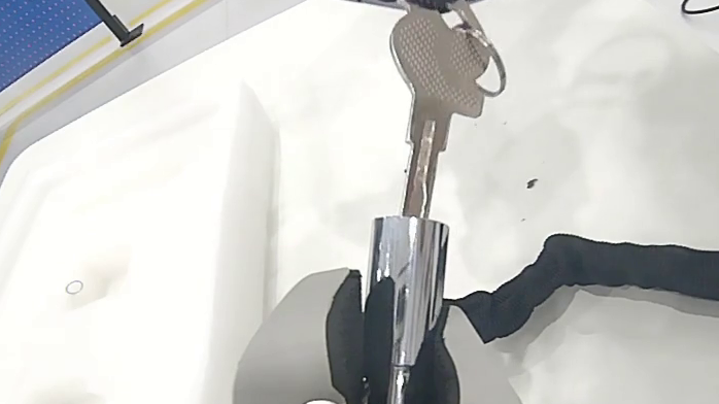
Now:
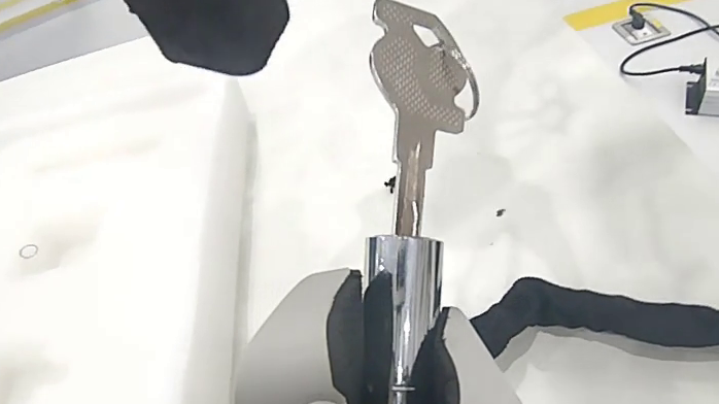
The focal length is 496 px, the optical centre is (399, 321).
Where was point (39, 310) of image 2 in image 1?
[83, 343]
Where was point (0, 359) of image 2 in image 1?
[51, 392]
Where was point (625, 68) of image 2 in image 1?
[687, 7]
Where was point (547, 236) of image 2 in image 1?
[583, 203]
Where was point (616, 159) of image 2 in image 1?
[659, 104]
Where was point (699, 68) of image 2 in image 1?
out of view
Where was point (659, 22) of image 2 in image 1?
out of view
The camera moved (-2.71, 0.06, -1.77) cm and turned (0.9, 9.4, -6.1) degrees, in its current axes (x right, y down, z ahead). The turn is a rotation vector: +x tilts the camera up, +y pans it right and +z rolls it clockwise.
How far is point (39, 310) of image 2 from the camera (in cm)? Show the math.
Match in image 1: (83, 343)
Lens distortion: too large to triangulate
Depth ≈ 25.4 cm
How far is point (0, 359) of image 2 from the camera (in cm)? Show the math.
Match in image 1: (51, 392)
Lens distortion: too large to triangulate
Depth ≈ 23.9 cm
